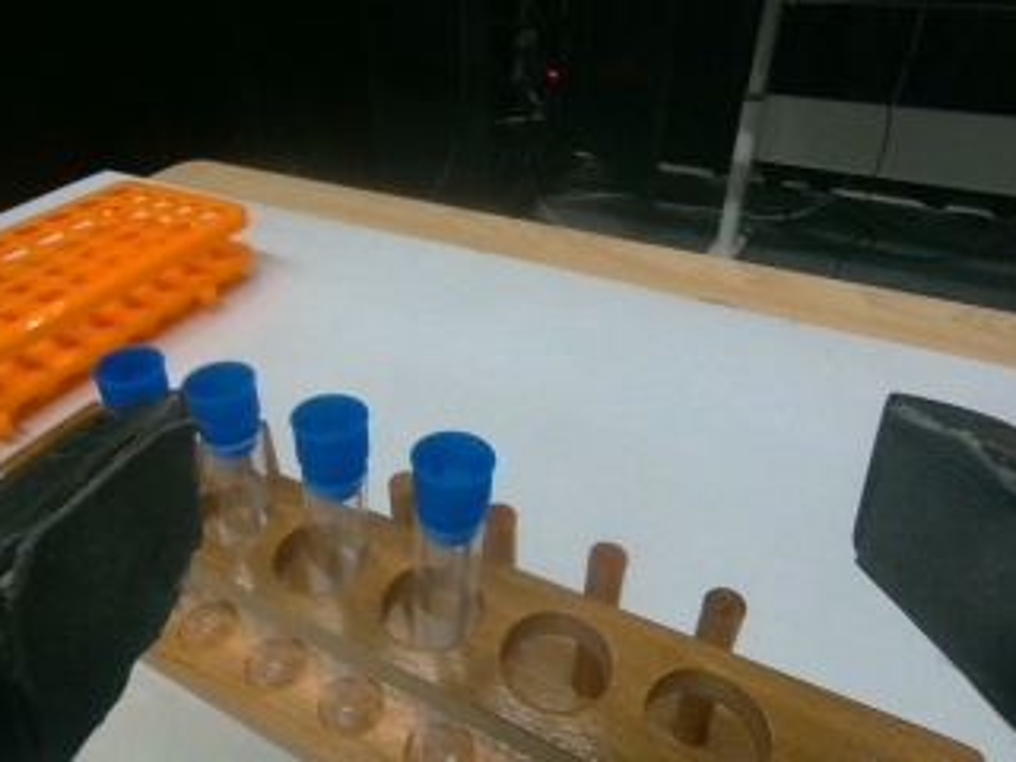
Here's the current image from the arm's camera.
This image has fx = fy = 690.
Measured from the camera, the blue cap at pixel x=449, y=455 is 14 cm away.
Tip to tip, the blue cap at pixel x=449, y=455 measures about 2 cm.
